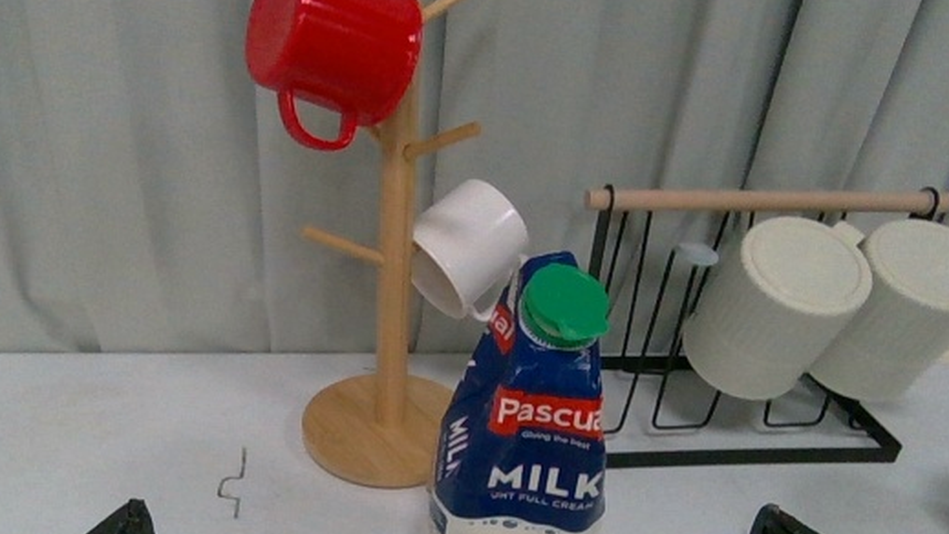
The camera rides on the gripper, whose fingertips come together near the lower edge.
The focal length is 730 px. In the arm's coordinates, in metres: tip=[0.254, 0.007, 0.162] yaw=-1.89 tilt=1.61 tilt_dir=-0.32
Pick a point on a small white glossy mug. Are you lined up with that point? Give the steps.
Small white glossy mug: at (792, 282)
Going straight down, the gripper lands: below the picture
Offset right in the picture ≈ 0.239 m
Offset up in the picture ≈ 0.310 m
Picture right, in the arm's axes = (cos(yaw), sin(yaw)) = (cos(-1.89), sin(-1.89)) = (-0.314, -0.949)
Picture up, in the arm's axes = (-sin(yaw), cos(yaw)) = (0.949, -0.314)
Move = offset right × picture right + offset up × picture up = 0.239 × (-0.314, -0.949) + 0.310 × (0.949, -0.314) = (0.219, -0.324) m
New position = tip + move = (0.254, 0.007) + (0.219, -0.324) = (0.473, -0.317) m
Length of the move = √(0.219² + (-0.324)²) = 0.391 m
Lined up (within 0.02 m)? 0.391 ≥ 0.02, so no
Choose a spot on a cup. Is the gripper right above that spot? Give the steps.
Cup: at (331, 35)
Going straight down, the gripper lands: below the picture
Offset right in the picture ≈ -0.029 m
Offset up in the picture ≈ 0.301 m
Picture right, in the arm's axes = (cos(yaw), sin(yaw)) = (cos(-1.89), sin(-1.89)) = (-0.314, -0.949)
Picture up, in the arm's axes = (-sin(yaw), cos(yaw)) = (0.949, -0.314)
Move = offset right × picture right + offset up × picture up = -0.029 × (-0.314, -0.949) + 0.301 × (0.949, -0.314) = (0.295, -0.067) m
New position = tip + move = (0.254, 0.007) + (0.295, -0.067) = (0.549, -0.060) m
Length of the move = √(0.295² + (-0.067)²) = 0.303 m
Lined up (within 0.02 m)? 0.303 ≥ 0.02, so no
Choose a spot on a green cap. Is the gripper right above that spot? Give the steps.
Green cap: at (564, 300)
Going straight down, the gripper lands: below the picture
Offset right in the picture ≈ 0.063 m
Offset up in the picture ≈ 0.164 m
Picture right, in the arm's axes = (cos(yaw), sin(yaw)) = (cos(-1.89), sin(-1.89)) = (-0.314, -0.949)
Picture up, in the arm's axes = (-sin(yaw), cos(yaw)) = (0.949, -0.314)
Move = offset right × picture right + offset up × picture up = 0.063 × (-0.314, -0.949) + 0.164 × (0.949, -0.314) = (0.136, -0.111) m
New position = tip + move = (0.254, 0.007) + (0.136, -0.111) = (0.390, -0.104) m
Length of the move = √(0.136² + (-0.111)²) = 0.176 m
Lined up (within 0.02 m)? 0.176 ≥ 0.02, so no
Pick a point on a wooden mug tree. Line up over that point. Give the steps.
Wooden mug tree: at (368, 427)
Going straight down, the gripper lands: below the picture
Offset right in the picture ≈ -0.002 m
Offset up in the picture ≈ 0.360 m
Picture right, in the arm's axes = (cos(yaw), sin(yaw)) = (cos(-1.89), sin(-1.89)) = (-0.314, -0.949)
Picture up, in the arm's axes = (-sin(yaw), cos(yaw)) = (0.949, -0.314)
Move = offset right × picture right + offset up × picture up = -0.002 × (-0.314, -0.949) + 0.360 × (0.949, -0.314) = (0.342, -0.111) m
New position = tip + move = (0.254, 0.007) + (0.342, -0.111) = (0.596, -0.104) m
Length of the move = √(0.342² + (-0.111)²) = 0.360 m
Lined up before the move (within 0.02 m)? 0.360 ≥ 0.02, so no
